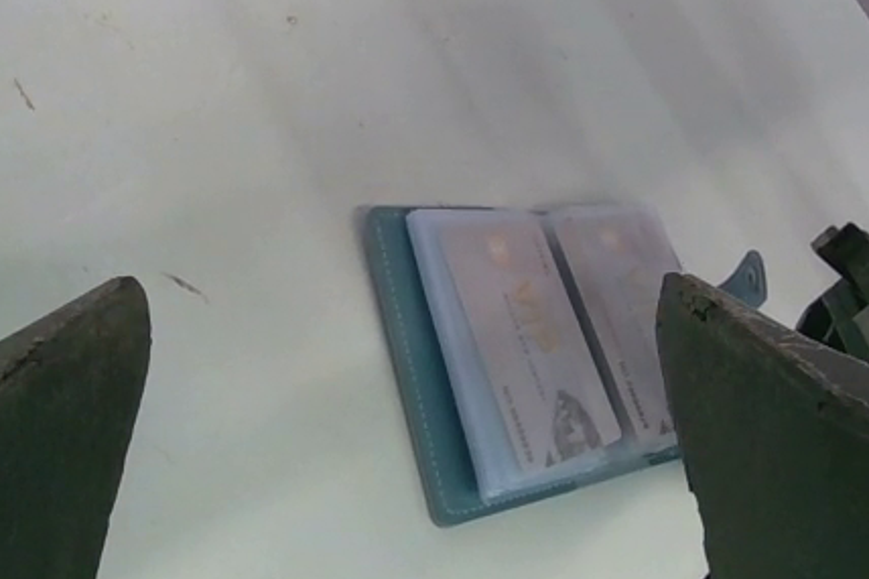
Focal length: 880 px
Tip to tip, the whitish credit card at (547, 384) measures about 85 millimetres.
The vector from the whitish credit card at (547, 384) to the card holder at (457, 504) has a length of 53 millimetres.
